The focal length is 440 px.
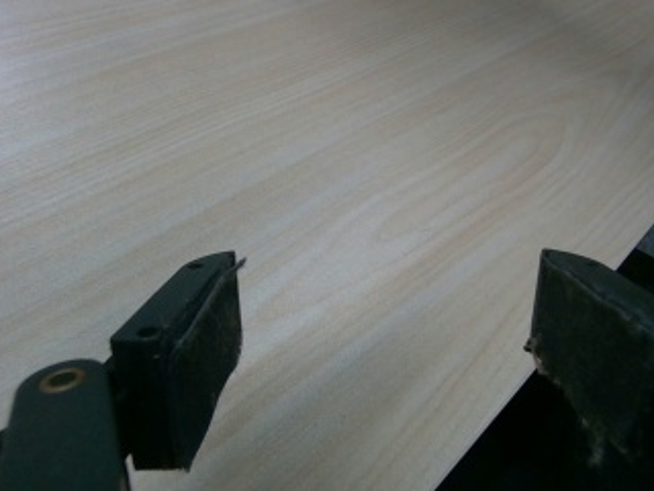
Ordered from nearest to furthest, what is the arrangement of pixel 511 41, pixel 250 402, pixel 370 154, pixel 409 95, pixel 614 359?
pixel 614 359
pixel 250 402
pixel 370 154
pixel 409 95
pixel 511 41

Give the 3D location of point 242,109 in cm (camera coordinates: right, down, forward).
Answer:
(-3.3, -5.4, 17.8)

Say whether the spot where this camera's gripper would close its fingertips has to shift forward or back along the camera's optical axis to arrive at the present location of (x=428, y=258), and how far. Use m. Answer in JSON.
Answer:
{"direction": "forward", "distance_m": 0.041}

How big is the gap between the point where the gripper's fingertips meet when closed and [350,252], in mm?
38

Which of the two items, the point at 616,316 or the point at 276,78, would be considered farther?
the point at 276,78

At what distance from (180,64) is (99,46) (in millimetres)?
33

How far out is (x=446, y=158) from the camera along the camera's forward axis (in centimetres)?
18.1

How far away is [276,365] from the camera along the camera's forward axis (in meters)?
0.124

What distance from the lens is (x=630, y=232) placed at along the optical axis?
0.576ft

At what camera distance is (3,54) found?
17.3 cm

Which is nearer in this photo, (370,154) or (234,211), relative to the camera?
(234,211)

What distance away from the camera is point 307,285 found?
139 mm

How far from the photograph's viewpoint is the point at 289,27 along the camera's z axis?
0.703 ft

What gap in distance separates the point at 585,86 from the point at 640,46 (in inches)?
3.24

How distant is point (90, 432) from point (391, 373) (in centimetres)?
8.9

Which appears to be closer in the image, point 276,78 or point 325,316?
point 325,316

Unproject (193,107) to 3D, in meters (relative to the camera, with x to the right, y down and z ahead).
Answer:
(-0.052, -0.054, 0.174)

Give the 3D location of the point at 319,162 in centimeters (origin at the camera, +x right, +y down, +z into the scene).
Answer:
(-0.3, -3.1, 16.9)

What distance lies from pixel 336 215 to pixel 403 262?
0.094 ft

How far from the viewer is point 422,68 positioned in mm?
213

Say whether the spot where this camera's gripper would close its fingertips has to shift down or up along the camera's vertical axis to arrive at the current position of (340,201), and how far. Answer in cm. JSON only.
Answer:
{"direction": "up", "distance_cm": 2.2}

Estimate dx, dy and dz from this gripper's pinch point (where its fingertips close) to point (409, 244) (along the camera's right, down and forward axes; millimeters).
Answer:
(12, -7, 43)

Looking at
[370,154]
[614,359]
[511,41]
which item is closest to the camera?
[614,359]

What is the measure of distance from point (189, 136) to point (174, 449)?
0.409ft

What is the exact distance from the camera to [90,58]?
180 millimetres

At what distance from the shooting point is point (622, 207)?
183 millimetres
